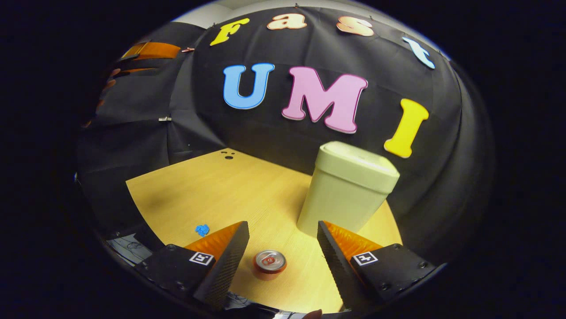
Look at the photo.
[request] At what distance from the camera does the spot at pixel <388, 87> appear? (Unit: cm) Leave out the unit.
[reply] 38.9
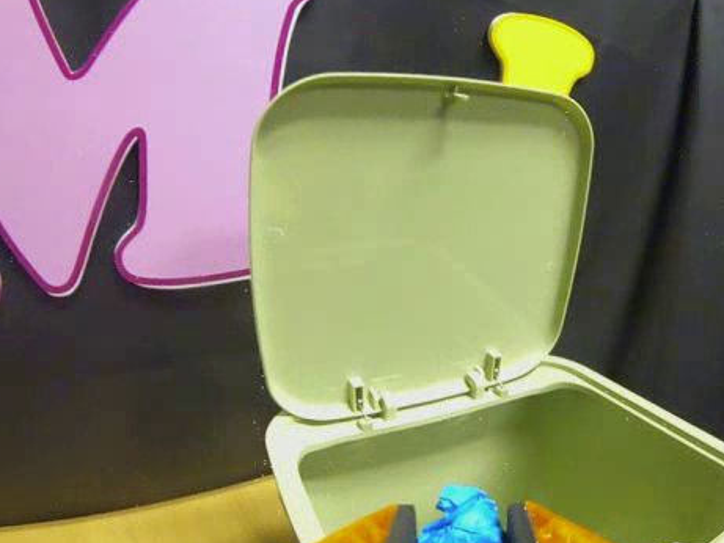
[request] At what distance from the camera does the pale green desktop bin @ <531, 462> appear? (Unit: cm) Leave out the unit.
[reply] 32.3
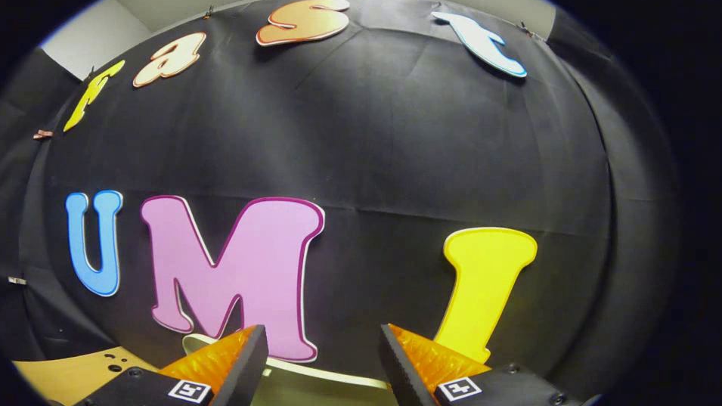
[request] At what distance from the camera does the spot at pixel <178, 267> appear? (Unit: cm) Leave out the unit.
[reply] 30.7
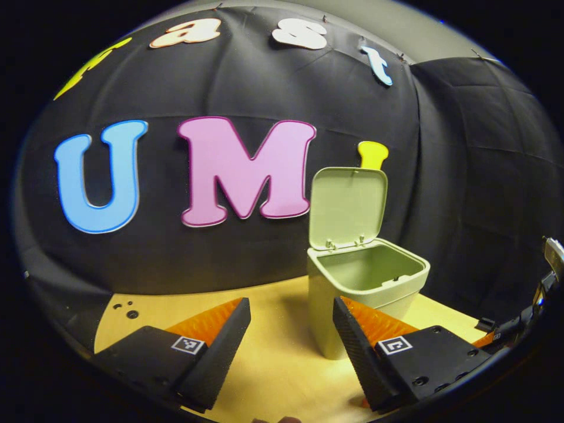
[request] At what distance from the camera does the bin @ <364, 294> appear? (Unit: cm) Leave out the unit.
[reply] 22.0
